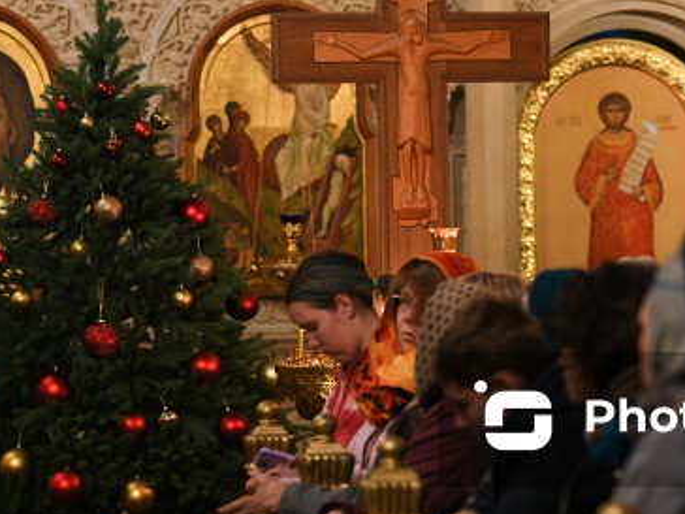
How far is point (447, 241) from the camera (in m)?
7.766
